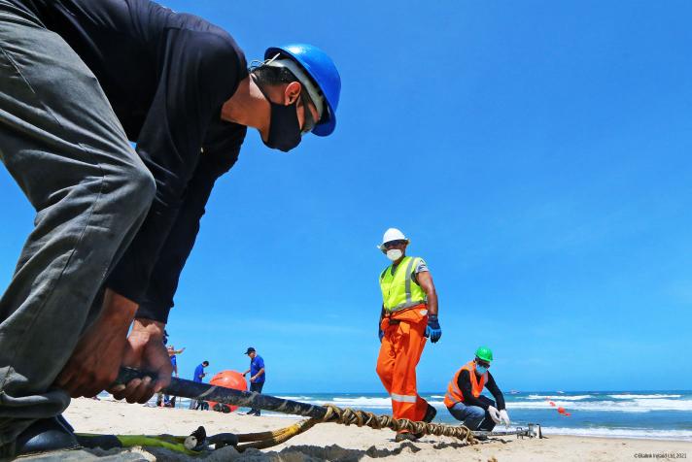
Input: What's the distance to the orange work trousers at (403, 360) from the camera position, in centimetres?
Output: 479.5 centimetres.
